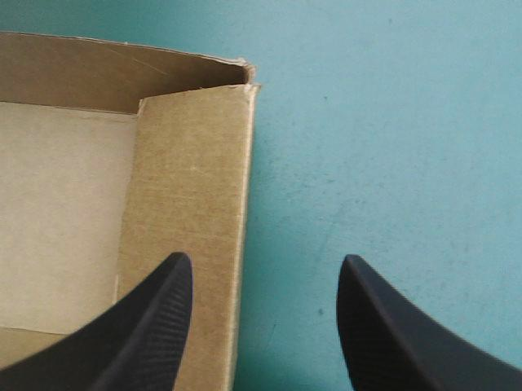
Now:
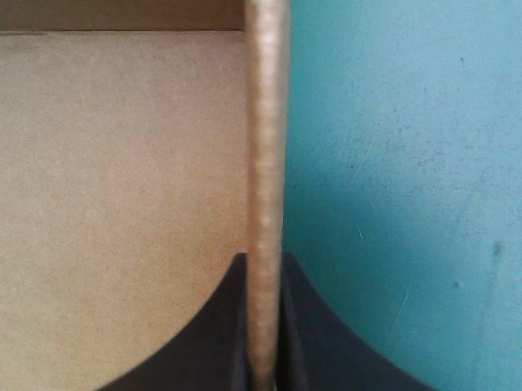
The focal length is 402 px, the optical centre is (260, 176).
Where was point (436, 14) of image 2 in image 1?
[304, 50]
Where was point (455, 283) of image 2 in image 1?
[318, 310]
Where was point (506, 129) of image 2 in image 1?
[361, 166]
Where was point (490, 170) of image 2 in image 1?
[348, 203]
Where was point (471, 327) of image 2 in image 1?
[330, 350]
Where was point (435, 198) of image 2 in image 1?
[301, 229]
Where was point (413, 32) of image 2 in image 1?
[283, 64]
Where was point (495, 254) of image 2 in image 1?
hidden
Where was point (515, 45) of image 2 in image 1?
[370, 89]
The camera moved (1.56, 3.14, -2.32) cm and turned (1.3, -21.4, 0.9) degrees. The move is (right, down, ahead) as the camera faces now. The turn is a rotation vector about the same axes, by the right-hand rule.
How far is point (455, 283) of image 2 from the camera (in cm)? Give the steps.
Match in image 1: (318, 310)
Lens distortion: small
Corrected for the turn = (318, 310) rotated by (-1.3, 21.4, -0.9) degrees = (492, 338)
Disparity in y = 338 - 283 = 55 px
Pixels from centre = 338 - 176 = 162 px
Depth = (focal length * move down - pixels from centre * move ahead) / disparity = (402 * 3.14 - 162 * (-2.32)) / 55 = (1262.28 - (-375.84)) / 55 = 1638.12 / 55 = 29.8 cm
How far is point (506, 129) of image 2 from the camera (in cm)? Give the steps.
Match in image 1: (361, 166)
Lens distortion: small
Corrected for the turn = (361, 166) rotated by (-1.3, 21.4, -0.9) degrees = (547, 171)
Disparity in y = 171 - 129 = 42 px
Pixels from centre = 171 - 176 = -5 px
Depth = (focal length * move down - pixels from centre * move ahead) / disparity = (402 * 3.14 - (-5) * (-2.32)) / 42 = (1262.28 - 11.6) / 42 = 1250.68 / 42 = 29.8 cm
